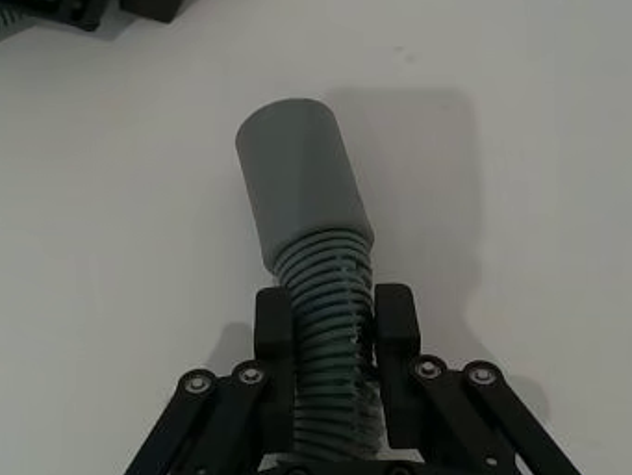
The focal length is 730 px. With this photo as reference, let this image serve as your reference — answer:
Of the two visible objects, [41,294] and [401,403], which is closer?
[401,403]

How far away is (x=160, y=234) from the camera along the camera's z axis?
189 mm

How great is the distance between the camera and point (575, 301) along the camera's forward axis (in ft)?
0.581

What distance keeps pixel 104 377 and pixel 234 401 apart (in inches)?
1.86

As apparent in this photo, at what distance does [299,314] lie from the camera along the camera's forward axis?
0.167 meters

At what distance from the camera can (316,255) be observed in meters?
0.170

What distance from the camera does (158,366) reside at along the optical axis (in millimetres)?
177

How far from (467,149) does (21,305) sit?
0.123m

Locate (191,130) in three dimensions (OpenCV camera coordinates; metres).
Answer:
(-0.034, -0.029, 0.200)

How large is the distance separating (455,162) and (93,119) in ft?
0.329

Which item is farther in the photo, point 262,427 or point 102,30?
point 102,30

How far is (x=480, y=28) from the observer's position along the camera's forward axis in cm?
20.6

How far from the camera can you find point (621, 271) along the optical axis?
0.587 ft

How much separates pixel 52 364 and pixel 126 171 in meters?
0.054

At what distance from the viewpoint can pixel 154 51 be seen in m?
0.210

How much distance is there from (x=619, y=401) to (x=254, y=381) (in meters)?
0.085

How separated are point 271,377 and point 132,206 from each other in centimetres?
6.7

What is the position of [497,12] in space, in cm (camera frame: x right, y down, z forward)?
(5.2, -6.5, 20.8)

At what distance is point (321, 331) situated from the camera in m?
0.165

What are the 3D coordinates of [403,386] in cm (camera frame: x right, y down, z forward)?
(1.8, 3.1, 15.4)

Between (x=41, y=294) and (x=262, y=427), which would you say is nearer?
(x=262, y=427)
